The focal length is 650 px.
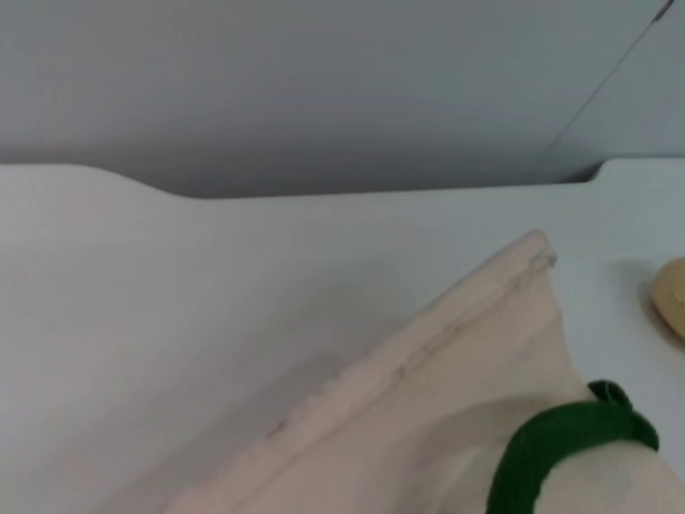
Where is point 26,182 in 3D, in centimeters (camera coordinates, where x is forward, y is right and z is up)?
(29.0, -13.6, 3.4)

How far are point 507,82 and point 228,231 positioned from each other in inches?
7.45

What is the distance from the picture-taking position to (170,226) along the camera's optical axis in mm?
304

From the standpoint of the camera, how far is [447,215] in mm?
379

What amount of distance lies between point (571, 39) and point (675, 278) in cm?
15.0

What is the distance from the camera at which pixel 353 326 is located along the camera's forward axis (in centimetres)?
30.4

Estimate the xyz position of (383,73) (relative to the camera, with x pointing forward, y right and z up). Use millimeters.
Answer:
(341, 25, 97)

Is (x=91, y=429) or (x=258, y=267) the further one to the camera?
(x=258, y=267)

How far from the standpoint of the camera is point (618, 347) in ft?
1.183

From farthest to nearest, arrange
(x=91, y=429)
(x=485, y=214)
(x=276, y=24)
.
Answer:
1. (x=485, y=214)
2. (x=276, y=24)
3. (x=91, y=429)

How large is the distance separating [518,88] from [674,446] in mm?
213

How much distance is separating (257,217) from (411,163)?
131 mm

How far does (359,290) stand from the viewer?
0.319 meters

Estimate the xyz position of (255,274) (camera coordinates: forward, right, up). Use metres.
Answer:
(0.303, -0.037, -0.007)

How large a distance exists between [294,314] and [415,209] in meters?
0.113

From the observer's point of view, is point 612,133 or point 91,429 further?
point 612,133

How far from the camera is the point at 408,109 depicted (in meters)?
0.370

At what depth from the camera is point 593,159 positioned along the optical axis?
489 millimetres

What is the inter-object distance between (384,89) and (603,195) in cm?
20.1

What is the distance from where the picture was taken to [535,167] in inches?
18.53

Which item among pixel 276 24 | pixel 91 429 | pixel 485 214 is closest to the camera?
pixel 91 429

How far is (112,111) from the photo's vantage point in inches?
11.86

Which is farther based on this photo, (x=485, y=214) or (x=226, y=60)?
(x=485, y=214)
